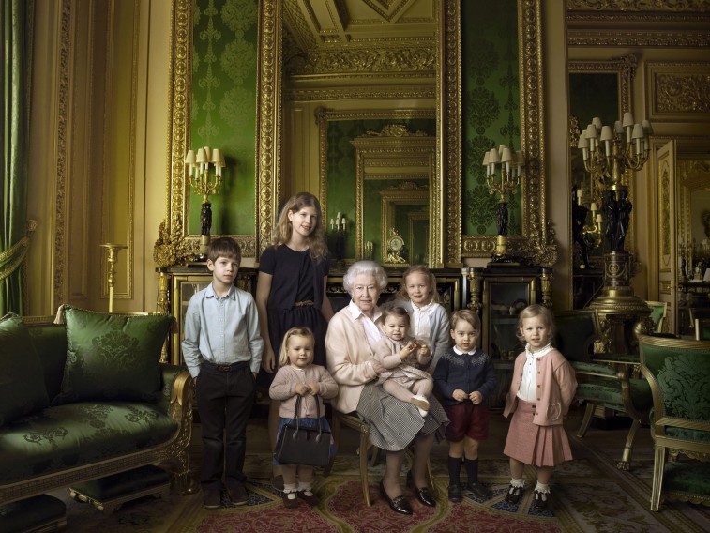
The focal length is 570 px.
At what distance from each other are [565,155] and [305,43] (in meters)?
2.67

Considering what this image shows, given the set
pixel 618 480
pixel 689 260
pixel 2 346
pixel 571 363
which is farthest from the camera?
pixel 689 260

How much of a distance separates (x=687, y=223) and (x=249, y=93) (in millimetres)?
9397

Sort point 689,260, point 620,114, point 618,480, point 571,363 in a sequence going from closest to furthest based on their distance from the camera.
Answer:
point 618,480 → point 571,363 → point 620,114 → point 689,260

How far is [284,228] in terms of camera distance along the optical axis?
3.50m

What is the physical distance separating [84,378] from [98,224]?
281 centimetres

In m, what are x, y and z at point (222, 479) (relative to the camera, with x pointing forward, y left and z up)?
(3.35, 0.77, -1.24)

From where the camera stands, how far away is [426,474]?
327 centimetres

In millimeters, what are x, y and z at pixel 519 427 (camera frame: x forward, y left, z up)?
(3051, -874, -856)

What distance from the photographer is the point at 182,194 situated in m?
5.42

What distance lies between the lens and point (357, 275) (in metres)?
3.18

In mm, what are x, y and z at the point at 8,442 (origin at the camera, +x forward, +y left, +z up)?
(2438, 1473, -748)

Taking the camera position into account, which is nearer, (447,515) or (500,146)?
(447,515)

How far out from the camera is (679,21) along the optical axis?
24.9 feet

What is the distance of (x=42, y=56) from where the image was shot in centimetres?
473

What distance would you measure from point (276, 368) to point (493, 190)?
2.84 m

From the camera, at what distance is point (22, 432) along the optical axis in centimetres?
252

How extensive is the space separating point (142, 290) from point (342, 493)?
126 inches

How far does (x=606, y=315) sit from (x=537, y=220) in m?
1.06

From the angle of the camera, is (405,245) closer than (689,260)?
Yes

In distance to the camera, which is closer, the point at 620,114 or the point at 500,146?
the point at 500,146

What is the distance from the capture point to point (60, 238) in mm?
4889

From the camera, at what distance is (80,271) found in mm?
5330
